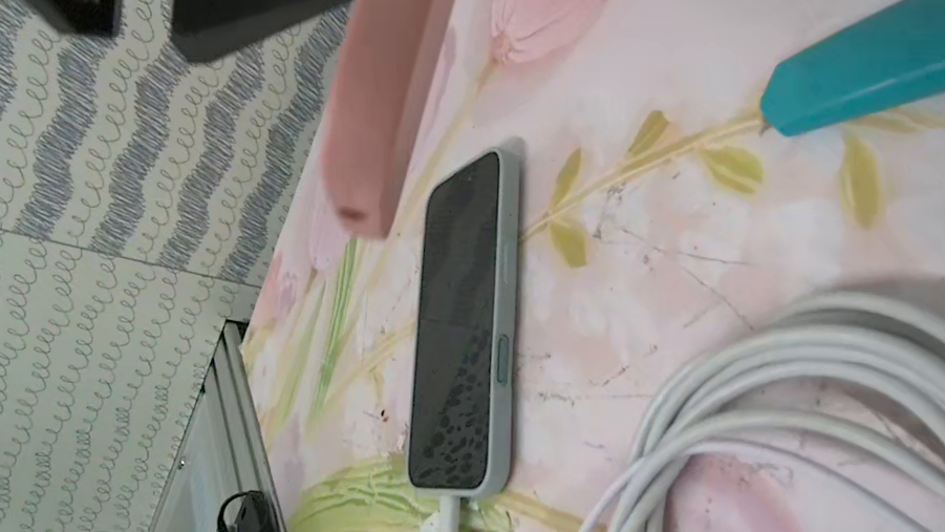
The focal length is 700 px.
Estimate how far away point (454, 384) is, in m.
0.324
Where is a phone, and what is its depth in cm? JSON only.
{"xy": [462, 391], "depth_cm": 31.8}
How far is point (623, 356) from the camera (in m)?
0.260
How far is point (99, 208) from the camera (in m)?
0.600
